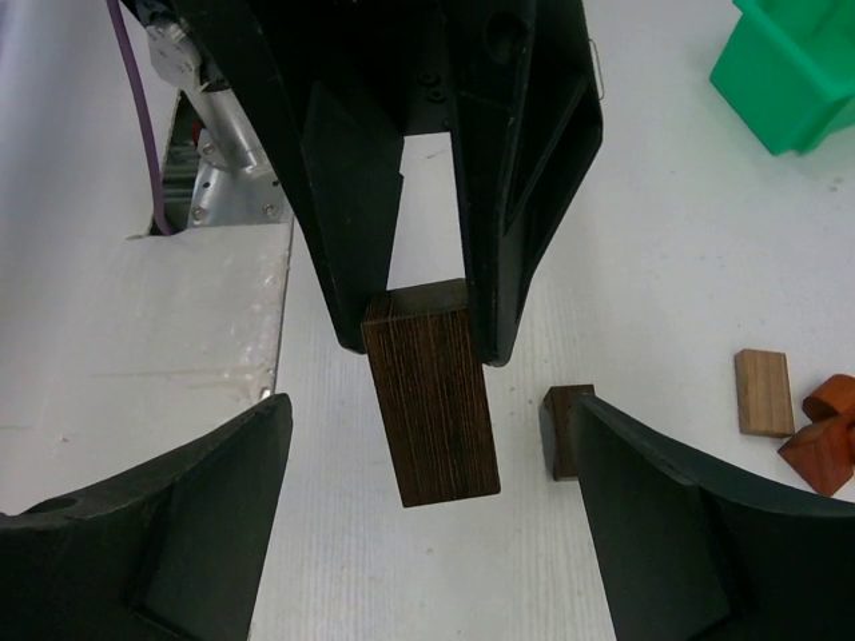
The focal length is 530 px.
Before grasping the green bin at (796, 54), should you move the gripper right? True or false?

True

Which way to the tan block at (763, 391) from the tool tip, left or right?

Right, I think.

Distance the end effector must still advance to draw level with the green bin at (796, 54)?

Around 32.6 centimetres forward.

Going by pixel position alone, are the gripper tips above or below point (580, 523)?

The gripper tips appear above point (580, 523) in the picture.

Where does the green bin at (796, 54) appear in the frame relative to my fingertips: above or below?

In the frame, the green bin at (796, 54) is above the fingertips.

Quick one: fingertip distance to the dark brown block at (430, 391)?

The dark brown block at (430, 391) is 0.2 centimetres away.

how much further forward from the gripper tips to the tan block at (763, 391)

That'd be 11.4 centimetres.

